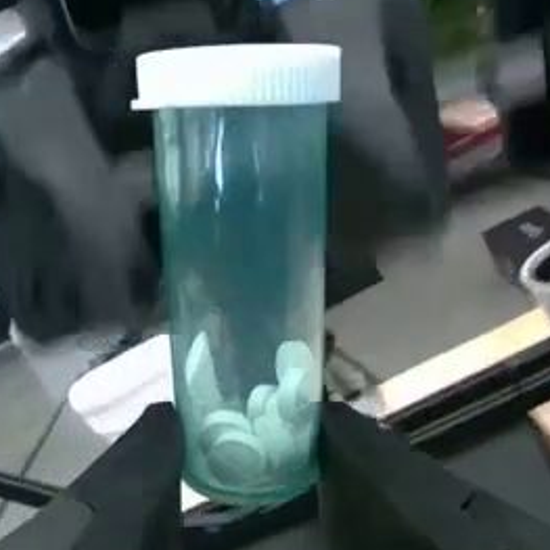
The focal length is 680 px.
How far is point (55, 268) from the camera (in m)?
0.15
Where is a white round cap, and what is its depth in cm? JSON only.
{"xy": [247, 72], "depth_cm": 8.2}
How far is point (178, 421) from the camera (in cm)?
9.7
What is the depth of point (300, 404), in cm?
9.9
